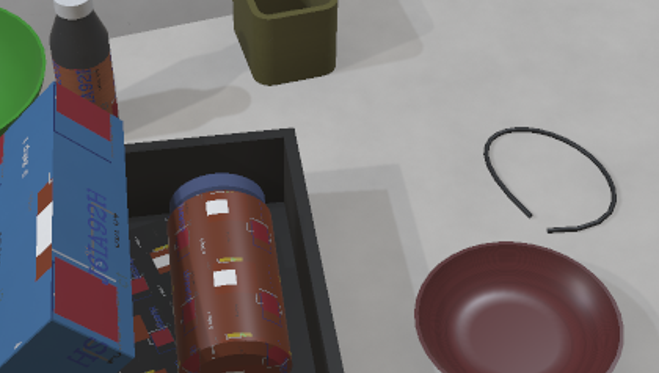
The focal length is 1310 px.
the box at (22, 290) distance from lens	30.6 inches
deeper of the spot at (441, 188) and the spot at (72, 101)	the spot at (441, 188)
the bin at (291, 33) camera range	43.5 inches
the bottle at (82, 47) depth	39.8 inches
